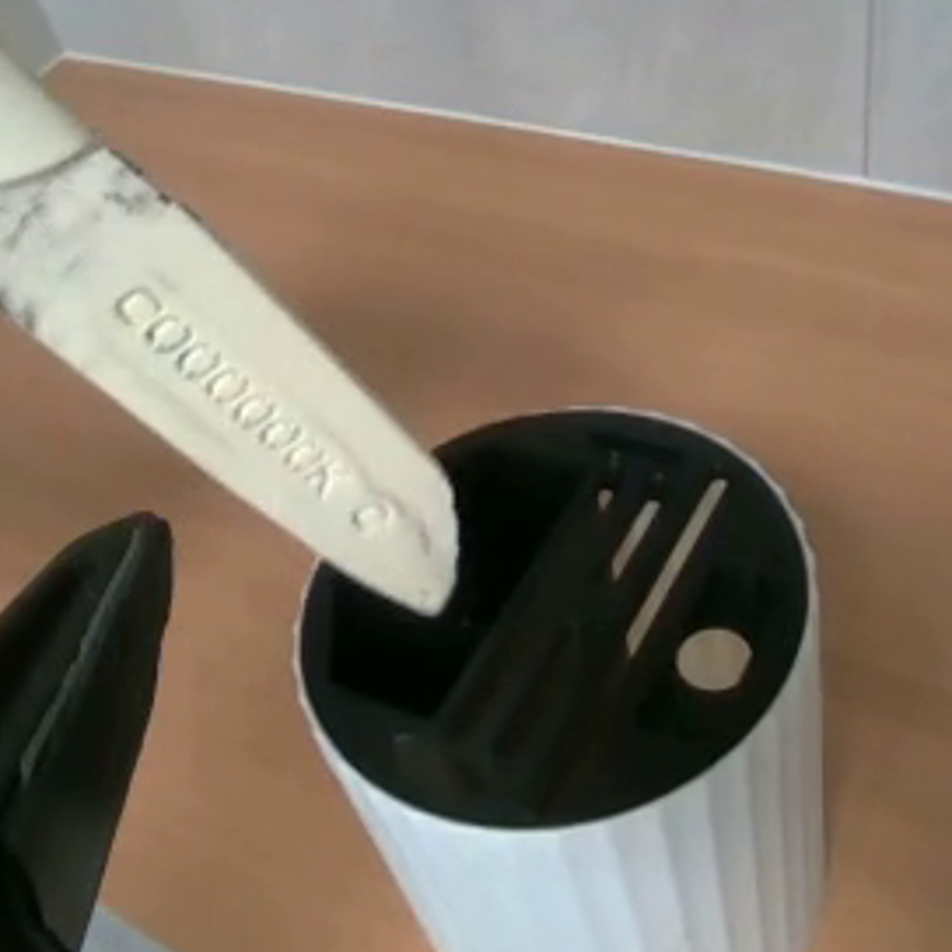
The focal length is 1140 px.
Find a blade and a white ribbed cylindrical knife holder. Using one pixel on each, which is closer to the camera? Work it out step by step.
Blade: pixel (75, 239), depth: about 22.2 cm
White ribbed cylindrical knife holder: pixel (617, 904), depth: about 30.5 cm
Depths: 22.2 < 30.5
Closer to the camera: blade
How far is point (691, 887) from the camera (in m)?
0.311
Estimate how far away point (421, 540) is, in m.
0.289
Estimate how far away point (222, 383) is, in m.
0.245
